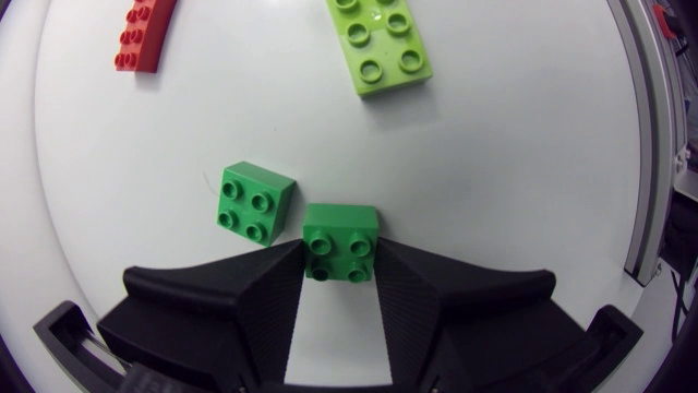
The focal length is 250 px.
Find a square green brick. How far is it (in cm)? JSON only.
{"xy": [340, 225], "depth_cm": 10.1}
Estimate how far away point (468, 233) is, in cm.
11.5
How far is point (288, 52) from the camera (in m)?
0.110
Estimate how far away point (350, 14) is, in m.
0.083
